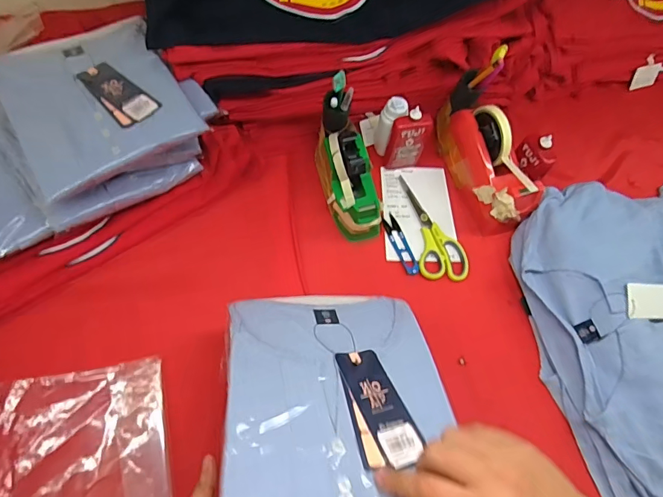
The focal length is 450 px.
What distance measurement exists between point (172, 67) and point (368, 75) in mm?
289

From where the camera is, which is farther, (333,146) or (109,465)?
(333,146)

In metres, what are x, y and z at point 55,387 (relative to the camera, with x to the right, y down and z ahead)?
(-0.342, 0.173, 0.558)

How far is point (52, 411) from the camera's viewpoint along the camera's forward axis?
1.786 feet

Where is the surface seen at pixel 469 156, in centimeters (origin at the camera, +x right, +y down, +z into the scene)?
(20.7, -13.8, 67.3)

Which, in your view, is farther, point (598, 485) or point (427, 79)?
point (427, 79)

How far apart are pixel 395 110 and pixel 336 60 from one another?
120 mm

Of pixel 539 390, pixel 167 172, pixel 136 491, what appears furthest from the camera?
pixel 167 172

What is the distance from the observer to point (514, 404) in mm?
579

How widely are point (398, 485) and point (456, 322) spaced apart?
324 millimetres

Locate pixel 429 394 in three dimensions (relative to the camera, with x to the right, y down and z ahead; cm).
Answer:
(9.5, 14.2, 43.5)

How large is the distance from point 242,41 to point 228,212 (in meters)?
0.246

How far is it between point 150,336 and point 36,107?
331 millimetres

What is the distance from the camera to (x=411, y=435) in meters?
0.394

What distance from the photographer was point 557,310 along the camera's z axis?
59.4cm

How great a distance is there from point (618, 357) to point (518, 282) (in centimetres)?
15.0

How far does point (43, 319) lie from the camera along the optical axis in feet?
1.963

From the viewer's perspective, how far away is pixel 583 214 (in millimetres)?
636

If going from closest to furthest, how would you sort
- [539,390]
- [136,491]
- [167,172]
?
[136,491]
[539,390]
[167,172]

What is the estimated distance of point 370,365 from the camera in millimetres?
449

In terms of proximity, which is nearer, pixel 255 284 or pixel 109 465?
pixel 109 465

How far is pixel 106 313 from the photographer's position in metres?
0.610

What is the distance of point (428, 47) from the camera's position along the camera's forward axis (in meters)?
0.685
